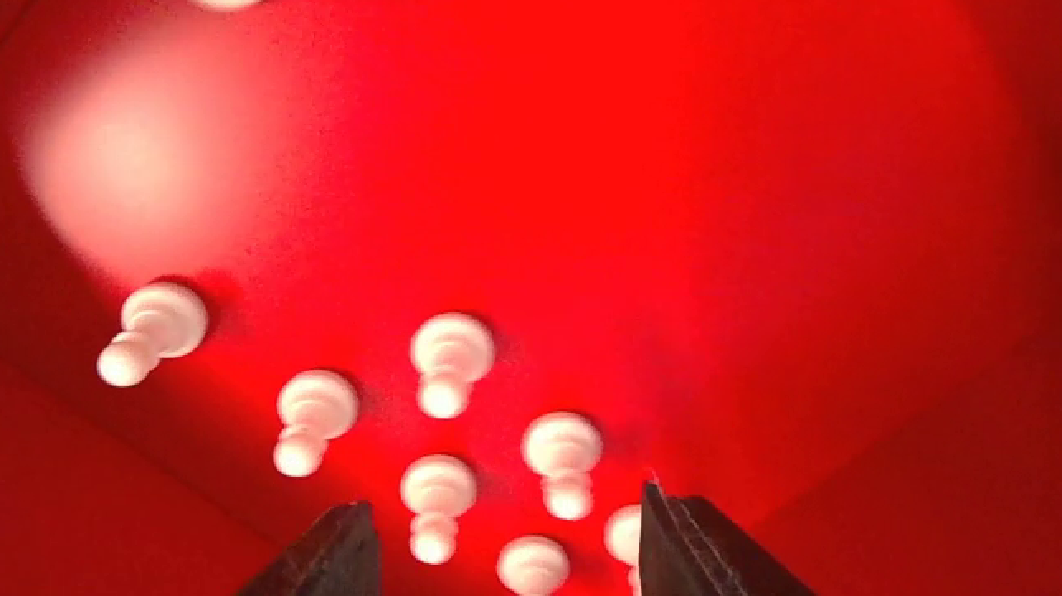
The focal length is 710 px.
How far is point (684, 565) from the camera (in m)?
0.08
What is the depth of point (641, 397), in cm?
15.5
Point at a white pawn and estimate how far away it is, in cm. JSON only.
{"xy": [164, 316], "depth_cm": 13.7}
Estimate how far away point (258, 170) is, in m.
0.13
